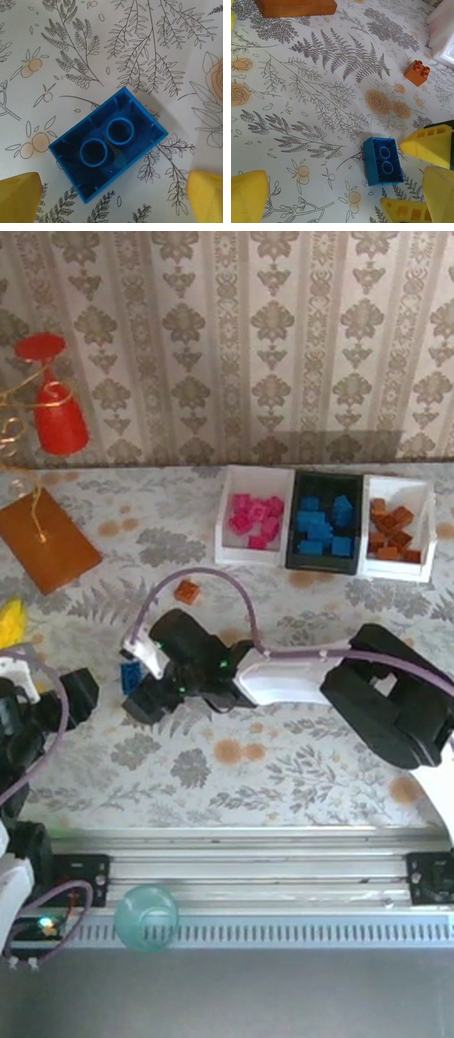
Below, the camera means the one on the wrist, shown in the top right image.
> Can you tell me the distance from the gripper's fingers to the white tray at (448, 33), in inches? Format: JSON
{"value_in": 14}
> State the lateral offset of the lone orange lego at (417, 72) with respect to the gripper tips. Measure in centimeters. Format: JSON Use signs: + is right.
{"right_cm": 12}
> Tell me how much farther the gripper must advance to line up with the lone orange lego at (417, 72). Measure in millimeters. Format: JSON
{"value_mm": 232}
